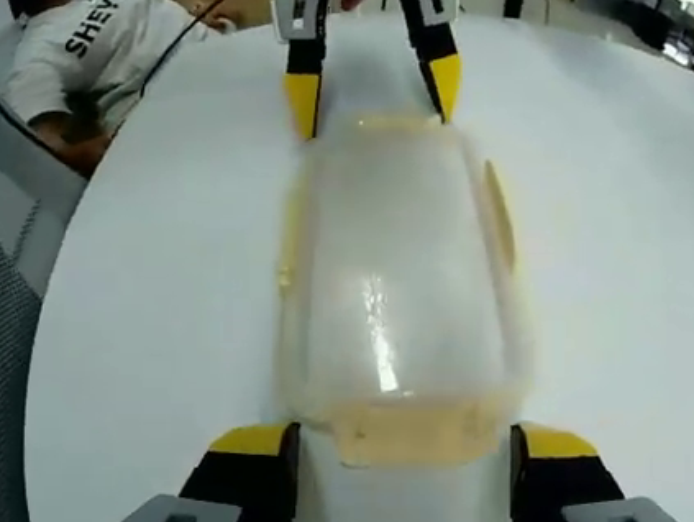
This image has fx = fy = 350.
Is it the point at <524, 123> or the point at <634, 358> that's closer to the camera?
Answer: The point at <634, 358>
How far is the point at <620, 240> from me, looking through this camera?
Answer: About 0.162 m
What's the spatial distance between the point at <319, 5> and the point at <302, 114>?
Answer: About 0.070 m
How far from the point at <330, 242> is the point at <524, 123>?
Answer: About 0.173 m
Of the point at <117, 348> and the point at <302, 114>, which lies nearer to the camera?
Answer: The point at <117, 348>
